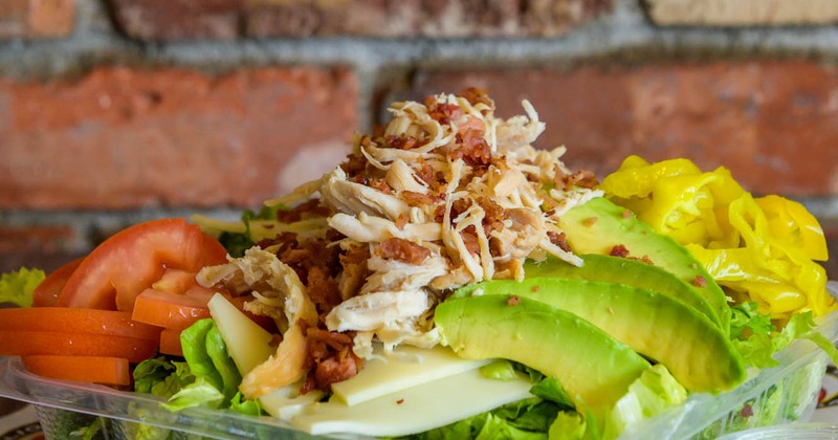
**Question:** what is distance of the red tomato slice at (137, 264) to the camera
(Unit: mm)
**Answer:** About 444 mm.

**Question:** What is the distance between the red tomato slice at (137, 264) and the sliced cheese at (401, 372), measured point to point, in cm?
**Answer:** My estimate is 11.0 cm.

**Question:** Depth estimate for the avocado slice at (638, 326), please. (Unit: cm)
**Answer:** The camera is 39.5 cm from the avocado slice at (638, 326).

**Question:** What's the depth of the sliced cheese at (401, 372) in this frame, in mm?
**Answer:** The camera is 381 mm from the sliced cheese at (401, 372).

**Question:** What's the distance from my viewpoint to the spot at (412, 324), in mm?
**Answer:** About 393 mm from the camera.

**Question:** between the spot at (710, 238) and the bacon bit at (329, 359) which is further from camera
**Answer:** I'd go with the spot at (710, 238).

